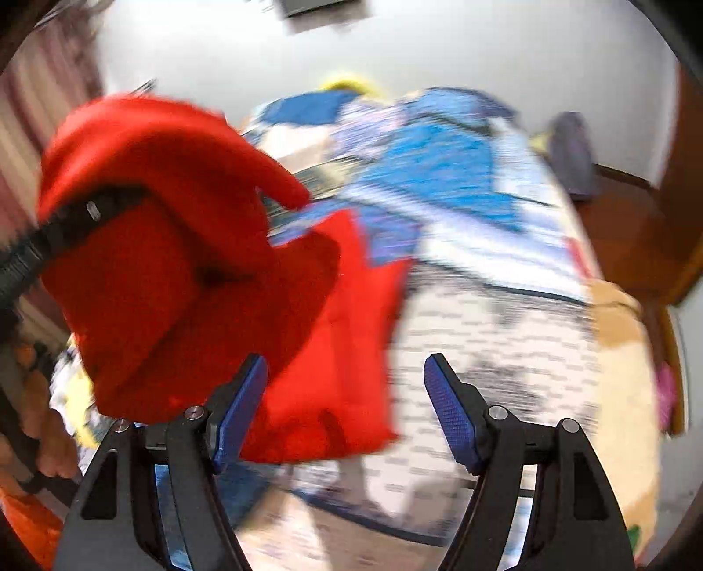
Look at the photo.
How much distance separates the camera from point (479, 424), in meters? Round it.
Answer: about 0.07 m
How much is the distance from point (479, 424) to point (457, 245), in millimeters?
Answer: about 266 mm
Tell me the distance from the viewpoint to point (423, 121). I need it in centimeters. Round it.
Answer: about 44 cm
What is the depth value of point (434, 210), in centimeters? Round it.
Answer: about 33 cm
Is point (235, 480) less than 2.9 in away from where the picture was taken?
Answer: no
